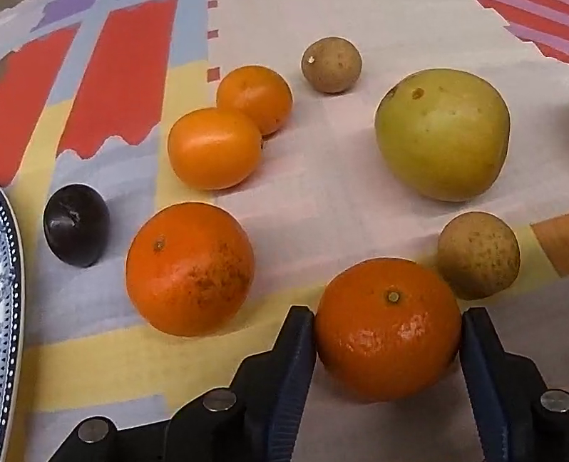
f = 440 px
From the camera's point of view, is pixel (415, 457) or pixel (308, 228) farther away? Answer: Pixel (308, 228).
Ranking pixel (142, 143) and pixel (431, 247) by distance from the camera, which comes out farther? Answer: Pixel (142, 143).
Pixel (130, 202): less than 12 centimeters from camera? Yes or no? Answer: No.
